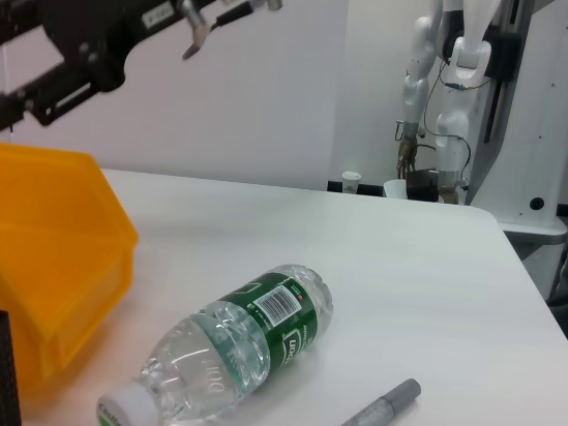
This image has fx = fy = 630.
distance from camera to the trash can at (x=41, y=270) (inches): 18.7
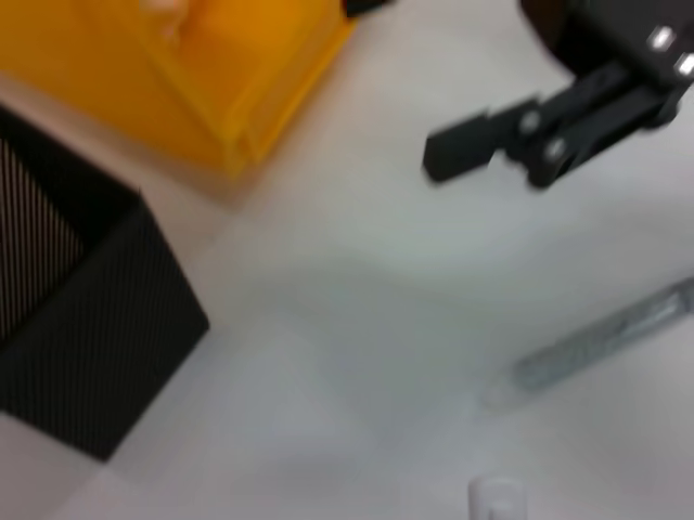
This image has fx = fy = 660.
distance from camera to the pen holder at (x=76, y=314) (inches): 7.7
